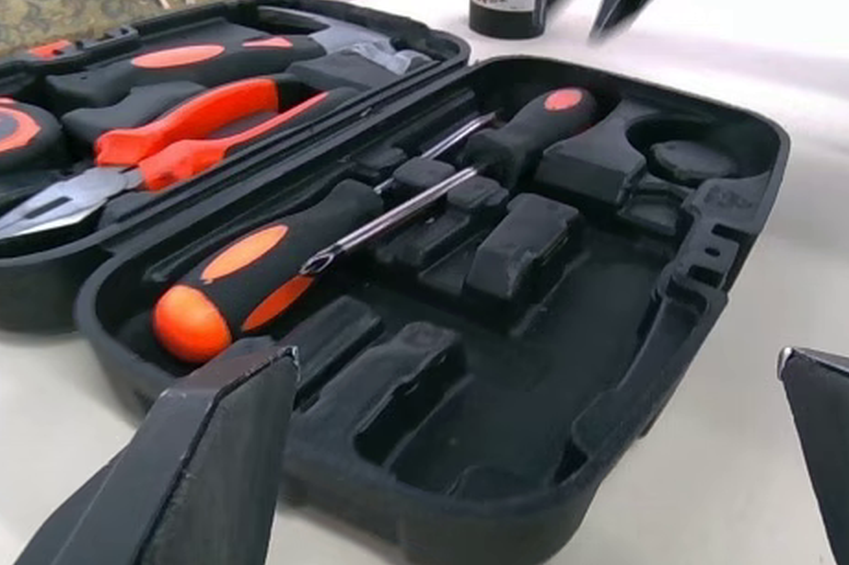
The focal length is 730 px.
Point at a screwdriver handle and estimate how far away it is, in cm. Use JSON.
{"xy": [236, 291], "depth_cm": 19.4}
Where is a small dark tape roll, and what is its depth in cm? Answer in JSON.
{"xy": [498, 11], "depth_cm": 44.6}
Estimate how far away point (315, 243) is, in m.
0.215
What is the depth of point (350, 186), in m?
0.237
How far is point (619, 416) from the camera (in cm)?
16.1
